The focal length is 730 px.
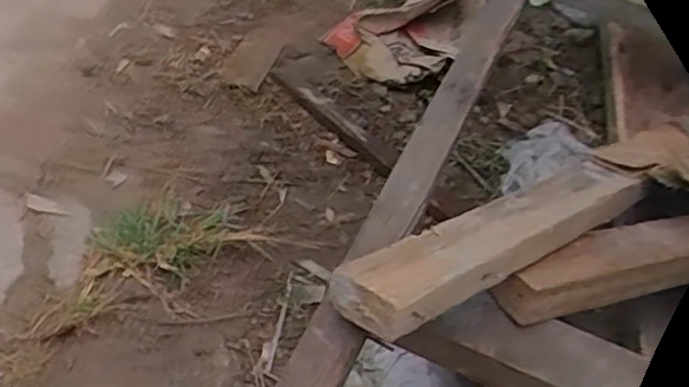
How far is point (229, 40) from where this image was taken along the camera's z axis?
111.7 cm

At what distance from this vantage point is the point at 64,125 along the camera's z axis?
0.969m

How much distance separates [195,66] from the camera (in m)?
1.070

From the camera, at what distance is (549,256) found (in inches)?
24.15

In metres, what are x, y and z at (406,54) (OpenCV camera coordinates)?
(0.097, -0.217, 1.146)

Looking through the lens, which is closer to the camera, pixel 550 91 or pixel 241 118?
pixel 241 118

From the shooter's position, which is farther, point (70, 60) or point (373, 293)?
point (70, 60)

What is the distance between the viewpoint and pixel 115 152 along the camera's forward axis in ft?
3.119

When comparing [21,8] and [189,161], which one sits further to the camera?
[21,8]

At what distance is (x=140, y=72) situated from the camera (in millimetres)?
1065

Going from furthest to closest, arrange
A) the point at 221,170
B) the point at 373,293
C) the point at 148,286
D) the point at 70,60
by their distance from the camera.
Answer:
the point at 70,60, the point at 221,170, the point at 148,286, the point at 373,293

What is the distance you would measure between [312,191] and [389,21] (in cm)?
36.7

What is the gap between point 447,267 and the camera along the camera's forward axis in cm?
49.9

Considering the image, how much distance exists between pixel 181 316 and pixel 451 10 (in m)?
0.672

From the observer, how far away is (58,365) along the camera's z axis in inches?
29.07

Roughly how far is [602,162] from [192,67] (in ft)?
1.961

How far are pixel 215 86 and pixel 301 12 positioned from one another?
0.259 m

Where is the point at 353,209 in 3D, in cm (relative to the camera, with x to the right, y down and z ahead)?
(1.1, 2.0, 92.4)

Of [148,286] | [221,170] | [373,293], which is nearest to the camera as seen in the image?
[373,293]

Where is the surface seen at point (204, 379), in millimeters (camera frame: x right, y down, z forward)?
(-143, 190, 745)

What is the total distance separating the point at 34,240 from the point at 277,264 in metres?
0.283

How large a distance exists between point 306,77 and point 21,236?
18.24 inches

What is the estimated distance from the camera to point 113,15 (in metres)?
1.149
